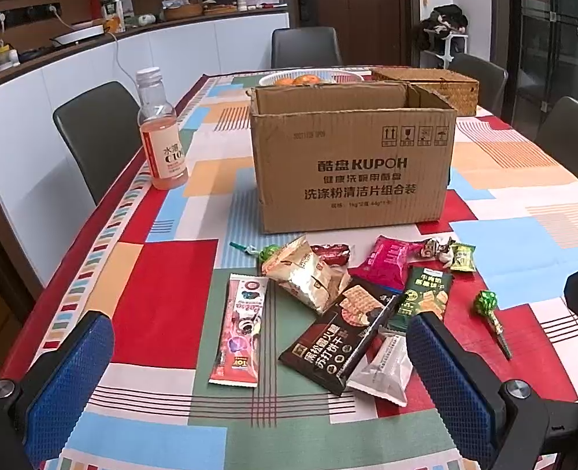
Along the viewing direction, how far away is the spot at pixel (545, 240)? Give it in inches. 15.4 in
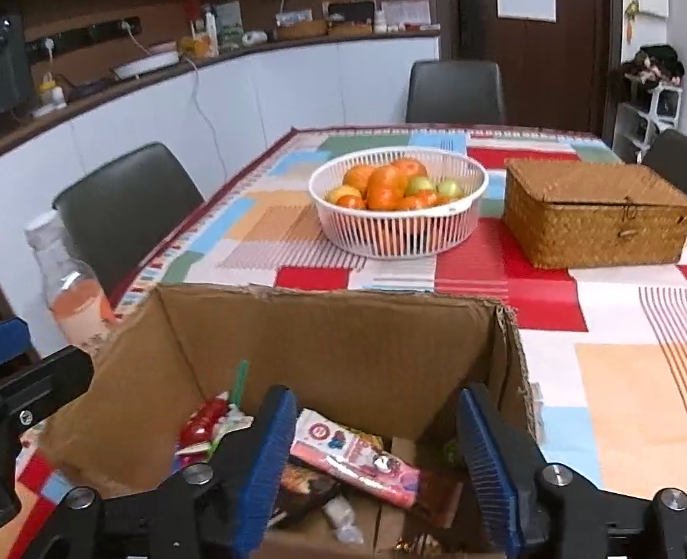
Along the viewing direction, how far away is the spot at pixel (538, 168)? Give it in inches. 20.3 in
